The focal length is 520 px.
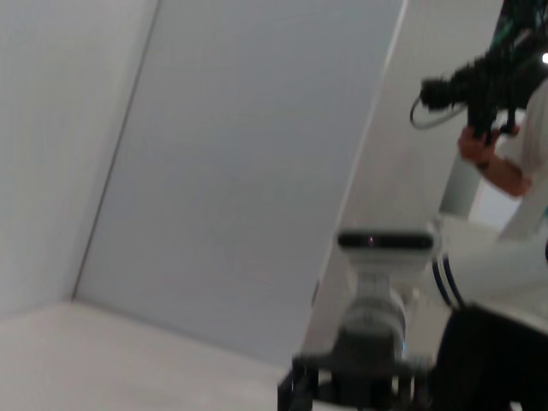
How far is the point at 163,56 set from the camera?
32.84 inches

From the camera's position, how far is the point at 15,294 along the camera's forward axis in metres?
0.713

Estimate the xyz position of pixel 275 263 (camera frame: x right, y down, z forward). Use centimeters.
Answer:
(1.1, 8.9, 83.4)

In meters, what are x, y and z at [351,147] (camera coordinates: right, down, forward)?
(0.129, -0.094, 0.808)

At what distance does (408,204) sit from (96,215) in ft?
3.702

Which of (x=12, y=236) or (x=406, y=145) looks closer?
(x=12, y=236)

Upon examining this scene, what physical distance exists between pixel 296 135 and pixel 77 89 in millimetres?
322

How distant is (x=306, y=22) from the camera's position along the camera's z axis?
0.807m

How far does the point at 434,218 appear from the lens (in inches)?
66.82

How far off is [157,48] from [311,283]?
1.471 feet

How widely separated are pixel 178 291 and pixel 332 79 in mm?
418

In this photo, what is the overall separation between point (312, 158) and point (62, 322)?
43.7cm

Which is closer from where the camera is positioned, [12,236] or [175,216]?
[12,236]

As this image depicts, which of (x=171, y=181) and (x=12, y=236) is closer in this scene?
(x=12, y=236)

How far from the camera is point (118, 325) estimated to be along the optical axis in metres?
0.796

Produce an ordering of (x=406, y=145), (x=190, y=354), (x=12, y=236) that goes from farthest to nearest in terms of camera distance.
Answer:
(x=406, y=145) > (x=190, y=354) > (x=12, y=236)

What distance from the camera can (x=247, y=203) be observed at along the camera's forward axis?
82.8 cm

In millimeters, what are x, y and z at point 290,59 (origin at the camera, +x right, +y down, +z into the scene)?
(35, -231, 810)

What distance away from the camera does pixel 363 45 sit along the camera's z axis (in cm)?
79.9

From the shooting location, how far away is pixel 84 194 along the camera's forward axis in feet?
2.620

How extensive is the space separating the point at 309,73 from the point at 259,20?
0.378 feet

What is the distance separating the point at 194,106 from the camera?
829 millimetres

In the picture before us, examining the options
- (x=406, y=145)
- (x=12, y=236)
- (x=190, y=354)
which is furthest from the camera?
(x=406, y=145)
